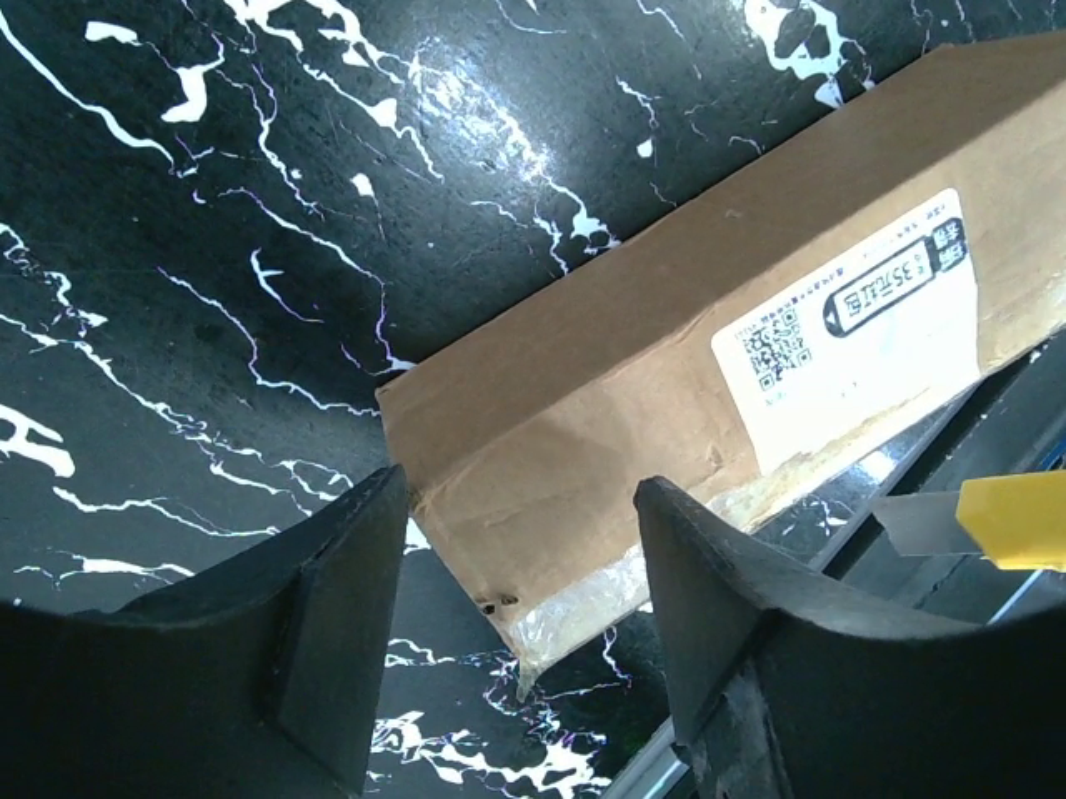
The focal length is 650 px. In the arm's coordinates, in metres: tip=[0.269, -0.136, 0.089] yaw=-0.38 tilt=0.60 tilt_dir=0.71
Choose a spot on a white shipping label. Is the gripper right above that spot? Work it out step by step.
White shipping label: at (875, 332)
Where the gripper would land: (518, 477)
Error right in the picture ~ 0.097 m
Error up in the picture ~ 0.031 m
Picture right, in the arm's axes = (cos(yaw), sin(yaw)) = (cos(-0.38), sin(-0.38)) = (0.929, -0.371)
Picture up, in the arm's axes = (-sin(yaw), cos(yaw)) = (0.371, 0.929)
Move = error right * picture right + error up * picture up = 0.097 * (0.929, -0.371) + 0.031 * (0.371, 0.929) = (0.102, -0.007) m
New position = tip + move = (0.269, -0.136) + (0.102, -0.007) = (0.371, -0.143) m
Length of the move = sqrt(0.102**2 + (-0.007)**2) = 0.102 m
Lined up (within 0.02 m)? 0.102 >= 0.02, so no
